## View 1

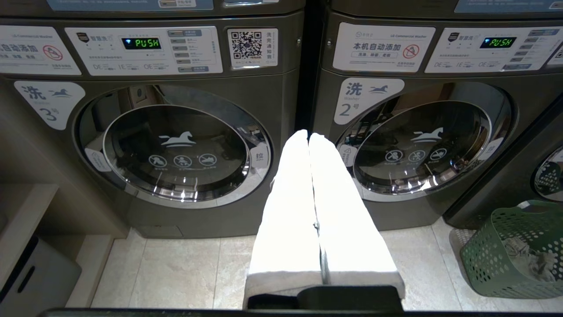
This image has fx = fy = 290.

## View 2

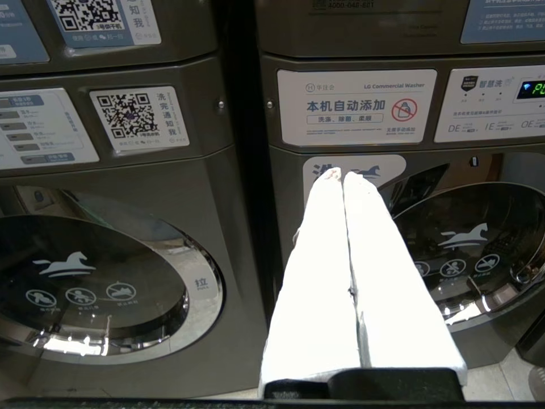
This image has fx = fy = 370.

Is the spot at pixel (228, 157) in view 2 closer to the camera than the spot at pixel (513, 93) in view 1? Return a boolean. True
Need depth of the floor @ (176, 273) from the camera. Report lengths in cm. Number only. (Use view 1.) 124.0
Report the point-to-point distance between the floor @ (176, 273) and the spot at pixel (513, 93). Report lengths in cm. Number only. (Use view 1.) 134.5
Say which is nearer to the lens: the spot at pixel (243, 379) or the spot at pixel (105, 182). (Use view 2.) spot at pixel (105, 182)
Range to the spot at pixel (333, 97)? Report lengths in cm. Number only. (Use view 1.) 73.0
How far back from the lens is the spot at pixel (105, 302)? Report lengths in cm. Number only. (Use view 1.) 115.7
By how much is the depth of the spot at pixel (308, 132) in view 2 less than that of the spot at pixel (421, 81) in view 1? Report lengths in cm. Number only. 17.9
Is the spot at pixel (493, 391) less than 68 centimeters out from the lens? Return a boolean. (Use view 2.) False
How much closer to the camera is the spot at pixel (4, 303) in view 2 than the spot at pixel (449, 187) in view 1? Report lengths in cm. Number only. 30.0
